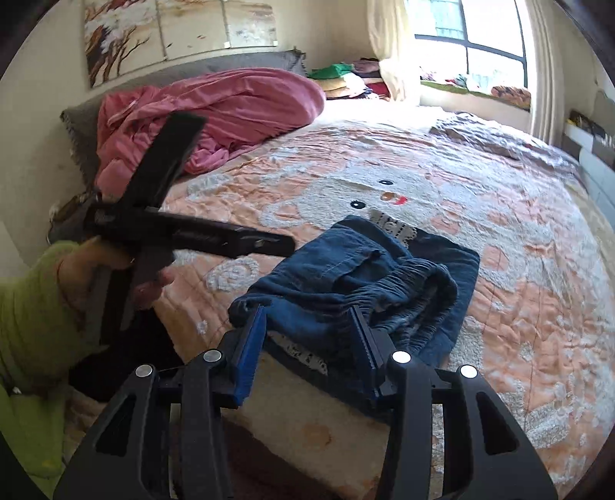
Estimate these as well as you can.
Is the pink duvet near (x=231, y=112) more remote from the camera than the pants near (x=346, y=277)?
Options: Yes | No
Yes
Is the point at (x=256, y=87) more remote from the camera than the point at (x=123, y=220)?
Options: Yes | No
Yes
Is the point at (x=115, y=300) more remote from the camera than the point at (x=344, y=201)?
Options: No | Yes
No
Is the point at (x=398, y=382) more remote from the camera than the point at (x=325, y=315)?
Options: No | Yes
No
How far does the point at (x=363, y=436) lie from the point of view of this shot?
Options: 0.137 m | 0.078 m | 0.242 m | 0.425 m
0.137 m
